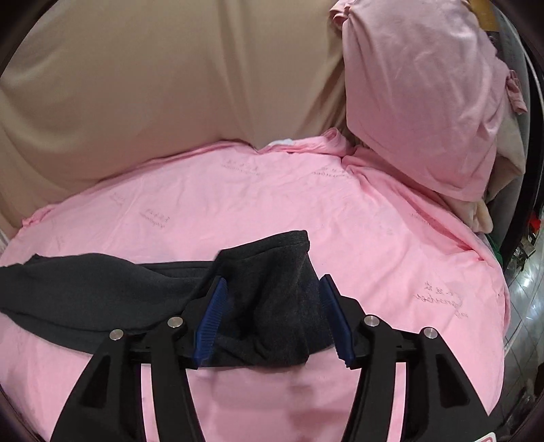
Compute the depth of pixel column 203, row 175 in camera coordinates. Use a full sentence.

Pixel column 203, row 175 has a depth from the camera of 43.4 centimeters.

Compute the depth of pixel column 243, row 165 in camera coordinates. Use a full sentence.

Pixel column 243, row 165 has a depth from the camera of 44.8 centimeters.

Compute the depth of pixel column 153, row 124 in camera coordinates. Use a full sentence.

Pixel column 153, row 124 has a depth from the camera of 39.6 centimeters.

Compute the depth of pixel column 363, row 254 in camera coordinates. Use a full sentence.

Pixel column 363, row 254 has a depth from the camera of 23.1 centimeters.

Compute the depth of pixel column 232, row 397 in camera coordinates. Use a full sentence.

Pixel column 232, row 397 has a depth from the camera of 12.5 centimeters.

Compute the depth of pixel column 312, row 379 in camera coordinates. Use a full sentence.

Pixel column 312, row 379 has a depth from the camera of 13.5 centimeters.

